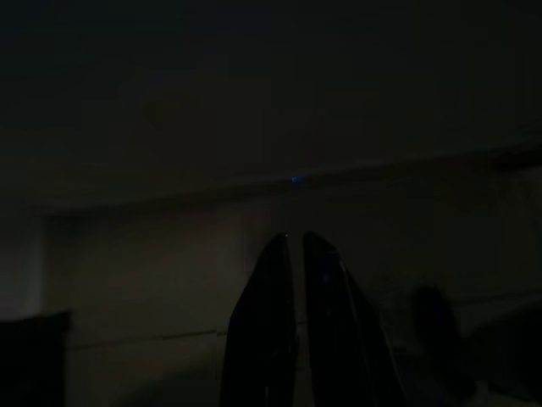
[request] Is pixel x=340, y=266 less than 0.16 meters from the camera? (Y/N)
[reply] Y
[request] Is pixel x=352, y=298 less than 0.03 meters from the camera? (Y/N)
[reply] N
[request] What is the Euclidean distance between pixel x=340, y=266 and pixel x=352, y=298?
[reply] 0.01 meters
